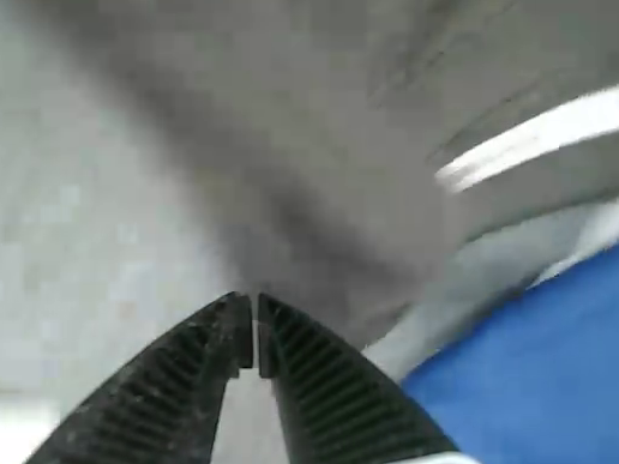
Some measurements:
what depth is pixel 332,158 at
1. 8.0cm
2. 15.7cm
2
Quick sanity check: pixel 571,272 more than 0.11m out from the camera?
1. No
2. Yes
2
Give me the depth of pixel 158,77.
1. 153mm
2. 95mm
1
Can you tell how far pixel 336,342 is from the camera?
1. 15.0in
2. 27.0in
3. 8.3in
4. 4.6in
4
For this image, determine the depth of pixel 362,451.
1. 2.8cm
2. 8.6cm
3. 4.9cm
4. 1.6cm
2
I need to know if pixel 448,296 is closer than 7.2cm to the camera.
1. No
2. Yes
1
